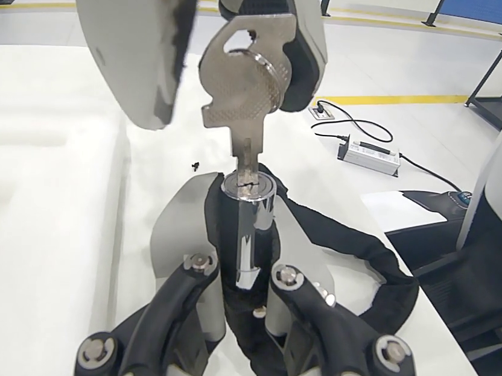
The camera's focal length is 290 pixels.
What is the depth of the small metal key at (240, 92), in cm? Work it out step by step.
True size ≈ 2.3 cm
Endpoints: (200, 80), (279, 105)
Size in pixels = √((279 − 200)² + (105 − 80)²) = 83 px
Distance = focal length × true size / size in pixels = 290 × 2.3 / 83 = 8.0 cm
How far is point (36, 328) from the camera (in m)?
0.161
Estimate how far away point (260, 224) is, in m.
0.100
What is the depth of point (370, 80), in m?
2.145
